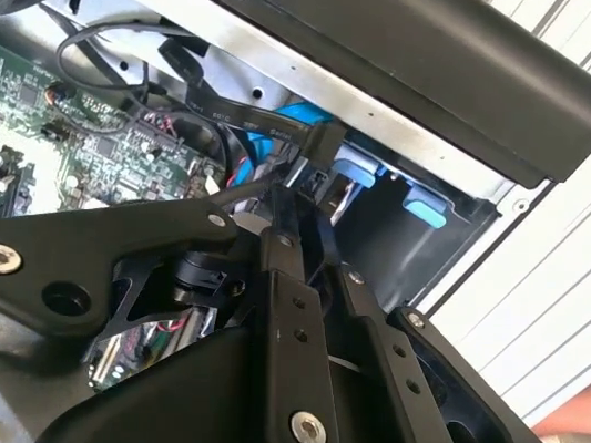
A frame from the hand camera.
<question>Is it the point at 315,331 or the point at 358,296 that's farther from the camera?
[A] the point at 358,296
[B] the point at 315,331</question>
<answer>[A] the point at 358,296</answer>
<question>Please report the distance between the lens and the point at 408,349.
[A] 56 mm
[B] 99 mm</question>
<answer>[B] 99 mm</answer>
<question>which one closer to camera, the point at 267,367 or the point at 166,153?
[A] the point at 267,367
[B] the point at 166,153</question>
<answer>[A] the point at 267,367</answer>
